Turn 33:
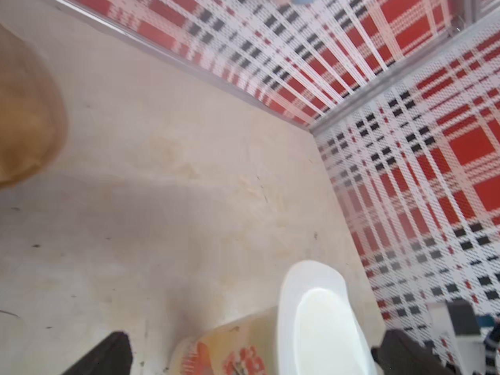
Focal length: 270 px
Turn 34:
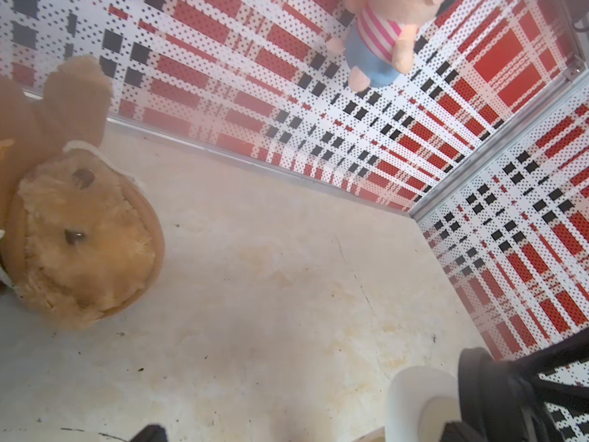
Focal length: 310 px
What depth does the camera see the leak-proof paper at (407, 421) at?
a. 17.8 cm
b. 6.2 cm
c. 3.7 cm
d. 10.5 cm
a
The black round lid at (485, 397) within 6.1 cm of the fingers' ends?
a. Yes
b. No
b
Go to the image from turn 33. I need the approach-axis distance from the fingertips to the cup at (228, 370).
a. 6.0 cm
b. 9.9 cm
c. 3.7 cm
a
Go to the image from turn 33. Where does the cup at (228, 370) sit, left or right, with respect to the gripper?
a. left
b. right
a
